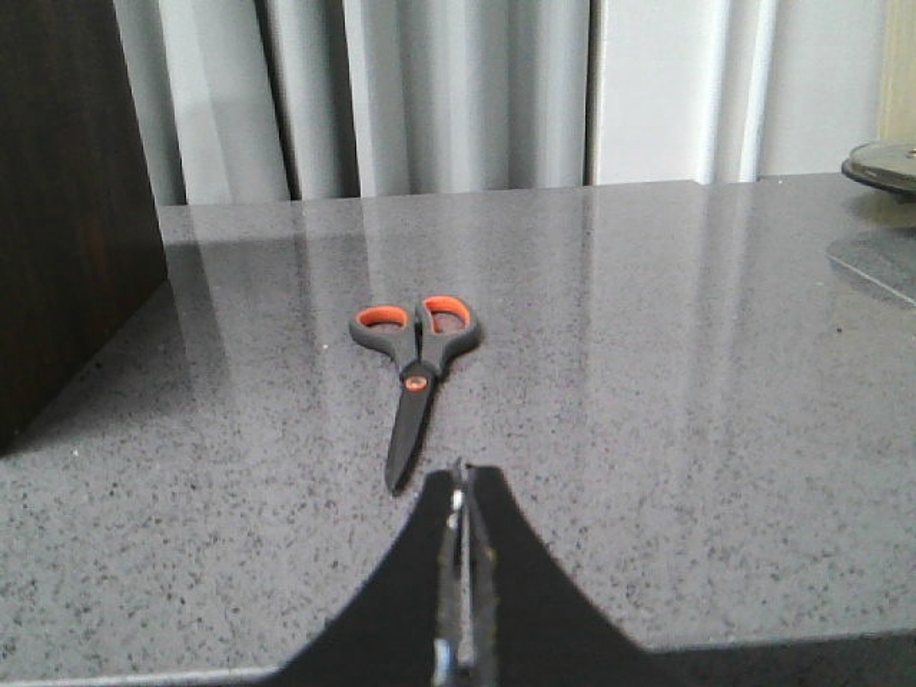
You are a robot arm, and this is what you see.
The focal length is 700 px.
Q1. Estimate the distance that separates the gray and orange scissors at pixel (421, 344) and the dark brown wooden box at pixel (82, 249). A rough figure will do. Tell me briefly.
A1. They're about 0.20 m apart.

